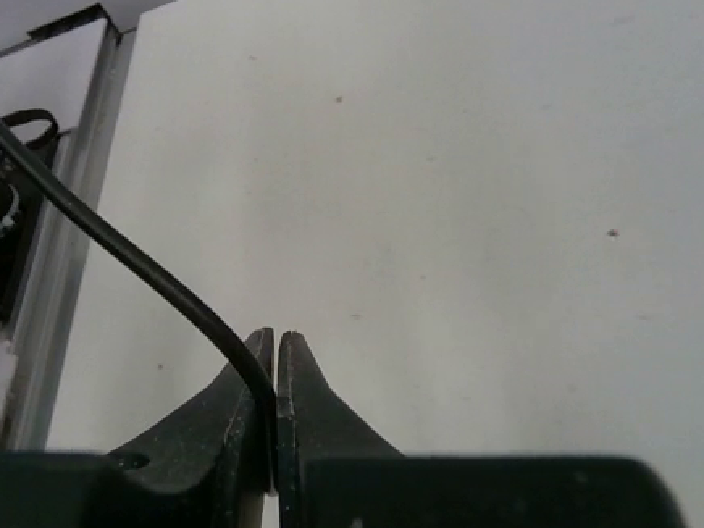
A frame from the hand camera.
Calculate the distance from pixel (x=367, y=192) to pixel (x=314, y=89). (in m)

0.132m

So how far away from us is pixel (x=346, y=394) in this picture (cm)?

34.2cm

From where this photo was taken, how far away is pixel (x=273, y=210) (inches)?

17.4in

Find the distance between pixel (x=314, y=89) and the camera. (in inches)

20.1in

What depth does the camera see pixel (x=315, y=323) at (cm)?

37.5cm

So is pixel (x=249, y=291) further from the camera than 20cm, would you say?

yes

